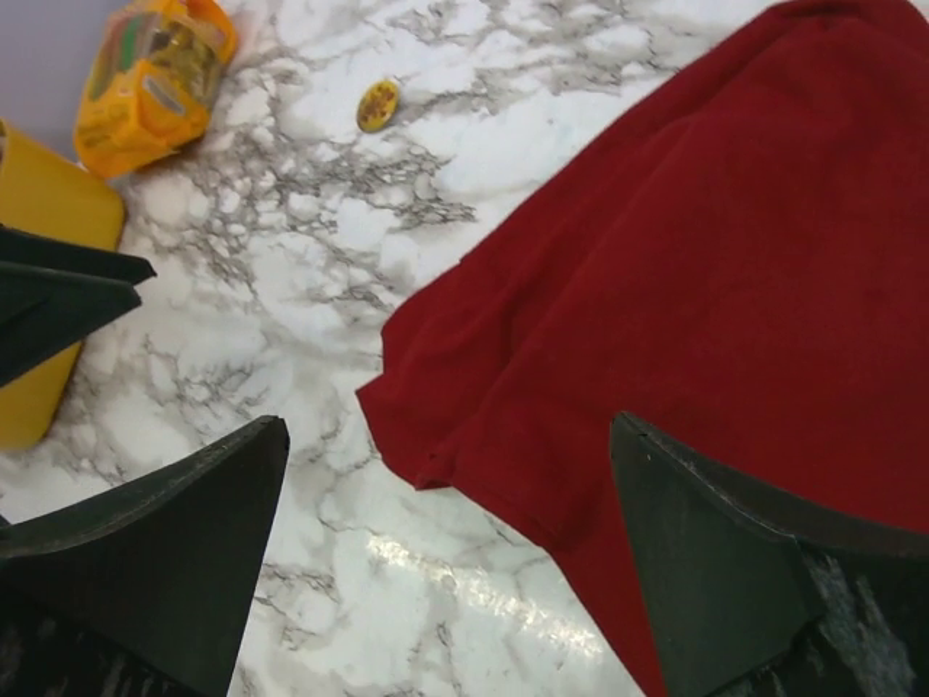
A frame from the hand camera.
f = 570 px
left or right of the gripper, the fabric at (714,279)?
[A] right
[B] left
A
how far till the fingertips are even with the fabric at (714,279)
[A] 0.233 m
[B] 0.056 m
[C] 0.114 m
C
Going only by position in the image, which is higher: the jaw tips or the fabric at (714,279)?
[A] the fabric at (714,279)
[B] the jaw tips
A
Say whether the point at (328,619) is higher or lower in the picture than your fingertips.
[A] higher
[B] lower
B
